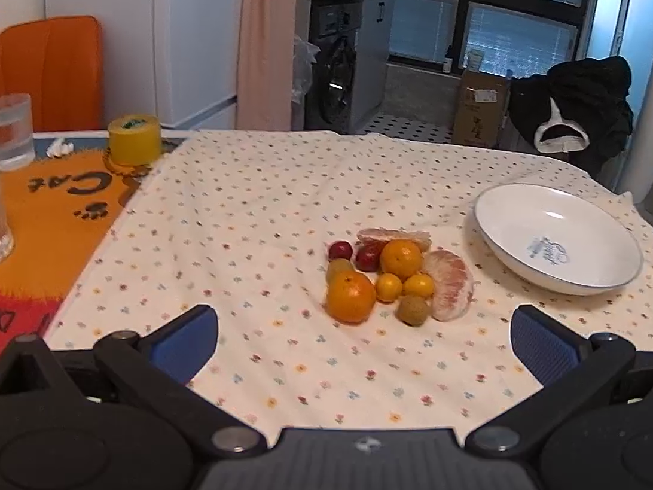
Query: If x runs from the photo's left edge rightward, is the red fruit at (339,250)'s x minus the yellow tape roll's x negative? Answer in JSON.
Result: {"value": "no"}
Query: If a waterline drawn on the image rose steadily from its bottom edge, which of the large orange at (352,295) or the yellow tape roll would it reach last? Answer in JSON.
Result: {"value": "the yellow tape roll"}
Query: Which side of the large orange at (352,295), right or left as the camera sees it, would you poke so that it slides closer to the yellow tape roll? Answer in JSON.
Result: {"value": "right"}
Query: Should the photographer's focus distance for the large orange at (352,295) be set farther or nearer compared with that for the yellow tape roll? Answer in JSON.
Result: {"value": "nearer"}
